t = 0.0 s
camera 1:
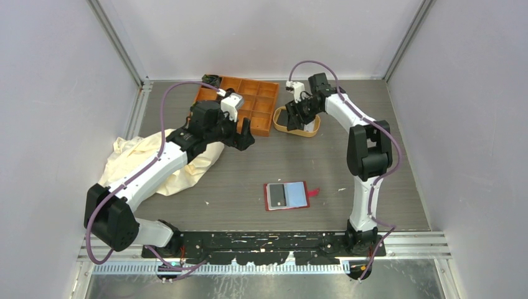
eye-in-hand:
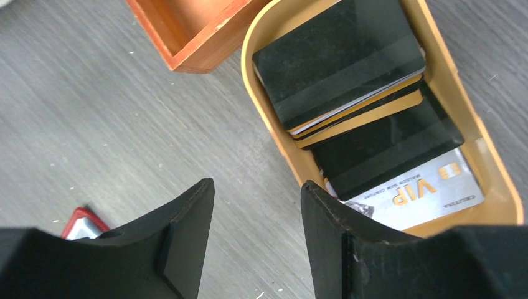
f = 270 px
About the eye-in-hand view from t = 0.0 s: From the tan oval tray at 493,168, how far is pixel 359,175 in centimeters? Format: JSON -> {"estimate_cm": 7.0}
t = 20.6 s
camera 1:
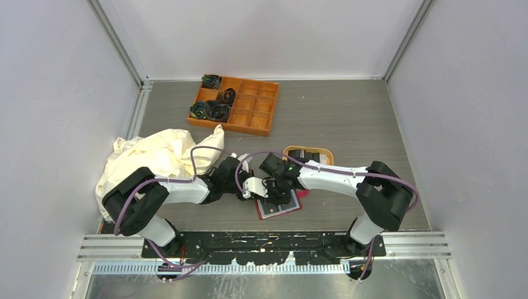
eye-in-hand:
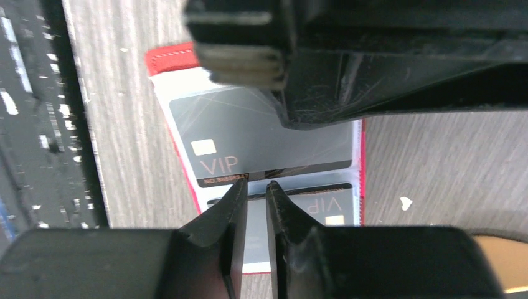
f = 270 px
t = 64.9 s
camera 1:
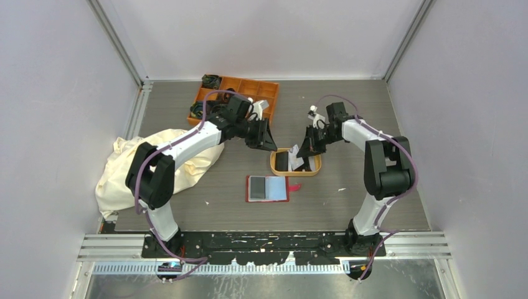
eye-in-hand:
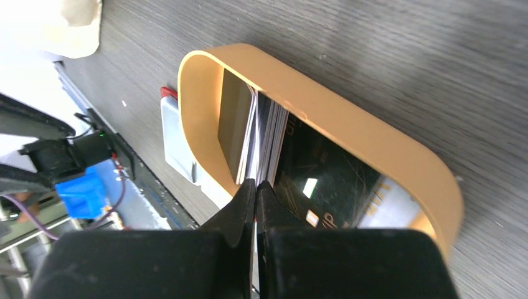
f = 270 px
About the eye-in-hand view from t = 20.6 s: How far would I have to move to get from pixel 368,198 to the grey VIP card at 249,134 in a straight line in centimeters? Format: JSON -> {"estimate_cm": 8.8}
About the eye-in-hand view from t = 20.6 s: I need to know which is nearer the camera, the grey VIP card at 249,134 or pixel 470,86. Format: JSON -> {"estimate": "pixel 470,86"}
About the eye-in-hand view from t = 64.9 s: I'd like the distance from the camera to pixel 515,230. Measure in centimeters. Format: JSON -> {"estimate_cm": 12.1}
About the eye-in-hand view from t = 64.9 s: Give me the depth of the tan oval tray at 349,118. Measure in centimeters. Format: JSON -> {"estimate_cm": 13.0}
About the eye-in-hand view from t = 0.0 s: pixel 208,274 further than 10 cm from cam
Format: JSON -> {"estimate": true}
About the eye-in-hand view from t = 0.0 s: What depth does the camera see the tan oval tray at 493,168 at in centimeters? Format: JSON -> {"estimate_cm": 14.4}
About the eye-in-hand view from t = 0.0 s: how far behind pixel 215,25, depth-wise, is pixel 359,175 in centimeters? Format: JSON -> {"estimate_cm": 2.4}
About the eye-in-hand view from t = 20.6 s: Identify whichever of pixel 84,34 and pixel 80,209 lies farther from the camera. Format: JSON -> {"estimate": "pixel 80,209"}
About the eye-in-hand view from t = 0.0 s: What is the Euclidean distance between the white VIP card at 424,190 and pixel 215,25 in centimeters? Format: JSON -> {"estimate_cm": 16.6}
